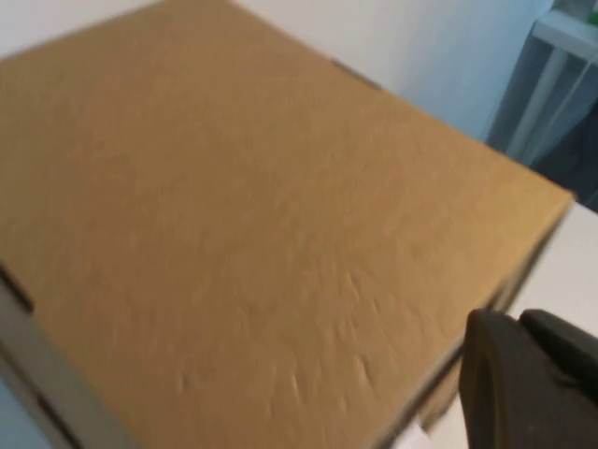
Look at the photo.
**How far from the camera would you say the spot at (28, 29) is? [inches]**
14 inches.

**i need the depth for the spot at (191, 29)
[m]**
0.38 metres.

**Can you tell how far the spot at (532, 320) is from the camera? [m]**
0.11 metres.

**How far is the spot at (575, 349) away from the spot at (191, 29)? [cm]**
35 centimetres.

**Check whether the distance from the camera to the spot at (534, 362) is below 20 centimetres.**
Yes.

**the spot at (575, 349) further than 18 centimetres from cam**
No.

